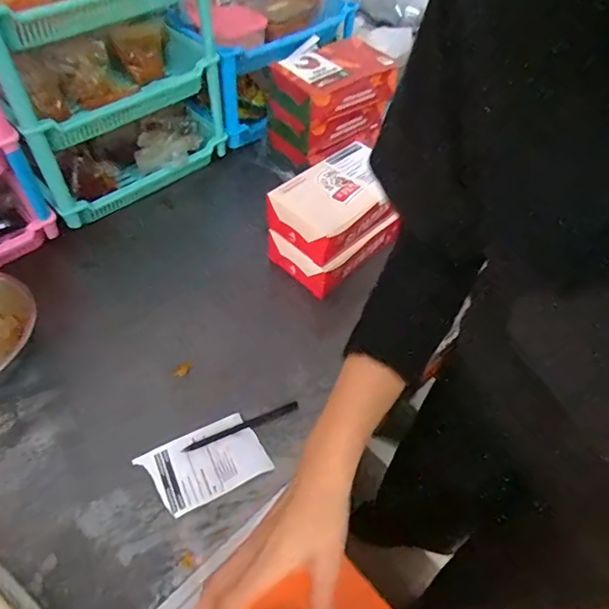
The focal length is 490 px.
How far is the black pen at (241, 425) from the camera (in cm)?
55.9
